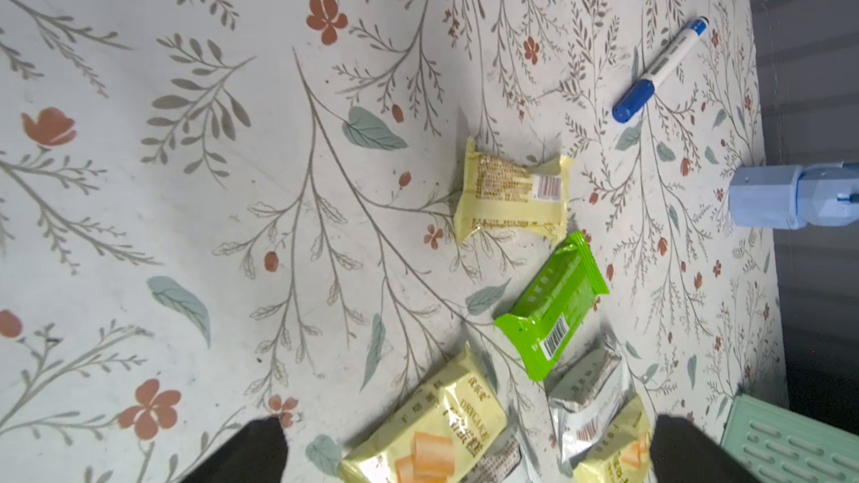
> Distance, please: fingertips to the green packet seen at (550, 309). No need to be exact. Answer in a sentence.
That's about 16 cm.
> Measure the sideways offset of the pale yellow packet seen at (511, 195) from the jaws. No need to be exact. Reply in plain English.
Roughly 3 cm right for the pale yellow packet seen at (511, 195).
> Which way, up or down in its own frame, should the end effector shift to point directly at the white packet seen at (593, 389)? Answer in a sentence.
In the tool frame, the vertical direction toward the white packet seen at (593, 389) is down.
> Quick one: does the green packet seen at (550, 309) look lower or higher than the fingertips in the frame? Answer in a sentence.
In the frame, the green packet seen at (550, 309) appears higher than the fingertips.
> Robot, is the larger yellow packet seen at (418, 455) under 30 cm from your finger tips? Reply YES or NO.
YES
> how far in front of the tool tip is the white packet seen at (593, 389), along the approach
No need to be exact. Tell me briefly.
12 cm more.
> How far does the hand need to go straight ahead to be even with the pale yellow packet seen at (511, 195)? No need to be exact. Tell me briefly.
Approximately 13 cm.
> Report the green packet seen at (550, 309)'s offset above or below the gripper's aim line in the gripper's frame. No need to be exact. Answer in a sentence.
The up/down move of the end effector in its own frame that lines it up with the green packet seen at (550, 309) is 7 cm down.
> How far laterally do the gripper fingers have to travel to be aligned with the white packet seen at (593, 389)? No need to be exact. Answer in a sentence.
It comes to 9 cm right.
